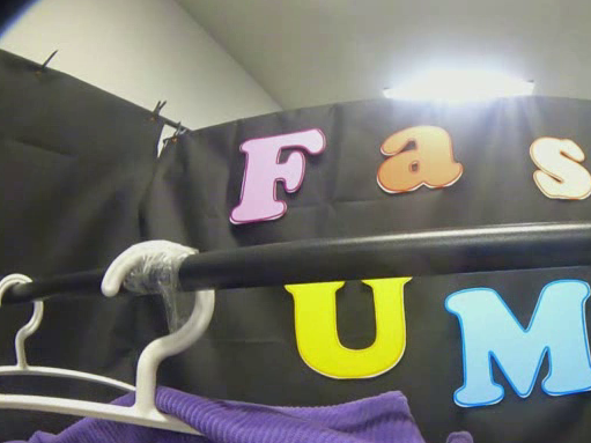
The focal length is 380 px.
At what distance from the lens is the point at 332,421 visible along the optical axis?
13.0 centimetres

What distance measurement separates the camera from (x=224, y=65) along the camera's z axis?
252.5cm

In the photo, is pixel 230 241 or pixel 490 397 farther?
pixel 230 241

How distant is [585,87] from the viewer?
231.5 cm

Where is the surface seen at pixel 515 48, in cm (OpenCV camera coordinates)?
(143.6, -161.7, 220.8)

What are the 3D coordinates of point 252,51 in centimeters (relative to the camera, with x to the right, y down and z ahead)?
(-48.2, -150.8, 268.8)

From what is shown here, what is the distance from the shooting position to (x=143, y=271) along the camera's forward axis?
184 mm

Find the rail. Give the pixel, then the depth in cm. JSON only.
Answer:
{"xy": [517, 248], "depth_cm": 10.4}

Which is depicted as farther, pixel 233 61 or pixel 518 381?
pixel 233 61

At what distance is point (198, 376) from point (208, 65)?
7.128 feet

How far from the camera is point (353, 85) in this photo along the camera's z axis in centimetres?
310.3

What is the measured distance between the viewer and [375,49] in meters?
2.603

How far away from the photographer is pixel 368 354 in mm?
829

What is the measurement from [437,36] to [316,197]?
2129 millimetres

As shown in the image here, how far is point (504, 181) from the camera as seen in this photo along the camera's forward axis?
0.891 meters

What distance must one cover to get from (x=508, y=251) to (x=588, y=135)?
1.144 meters

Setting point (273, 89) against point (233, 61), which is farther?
point (273, 89)

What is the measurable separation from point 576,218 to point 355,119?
770 millimetres
